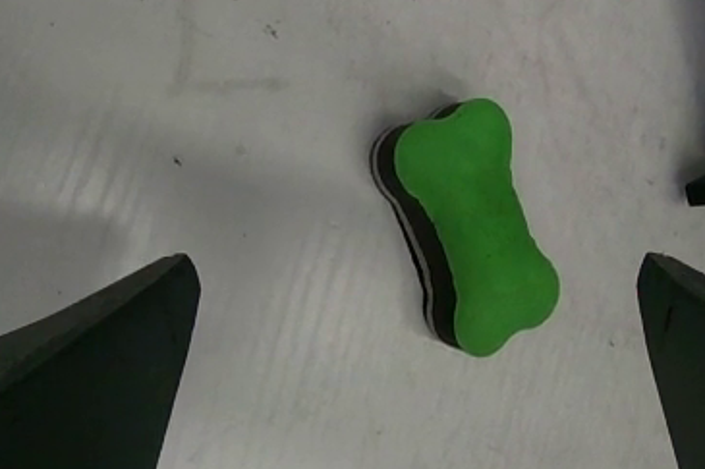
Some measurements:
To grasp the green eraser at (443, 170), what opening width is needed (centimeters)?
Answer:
3.5 centimeters.
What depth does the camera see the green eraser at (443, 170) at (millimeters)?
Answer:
210 millimeters.
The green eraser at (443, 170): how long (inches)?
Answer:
2.7 inches.
